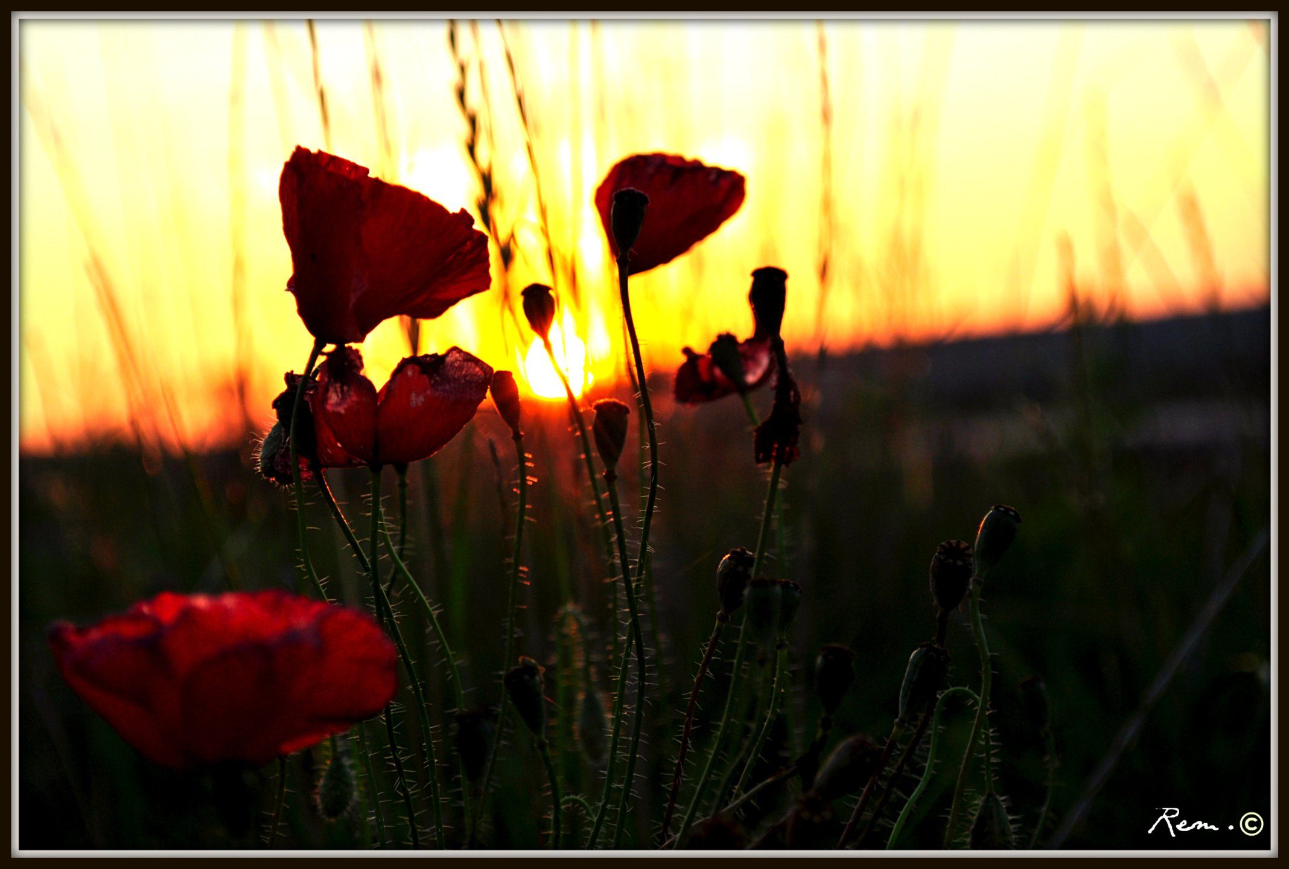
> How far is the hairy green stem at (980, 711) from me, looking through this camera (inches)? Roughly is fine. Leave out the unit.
12
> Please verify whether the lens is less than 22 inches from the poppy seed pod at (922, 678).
yes
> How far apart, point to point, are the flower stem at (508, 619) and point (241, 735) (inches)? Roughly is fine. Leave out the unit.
4
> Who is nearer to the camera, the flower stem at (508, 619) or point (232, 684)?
point (232, 684)
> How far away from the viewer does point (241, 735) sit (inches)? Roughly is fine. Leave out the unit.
10
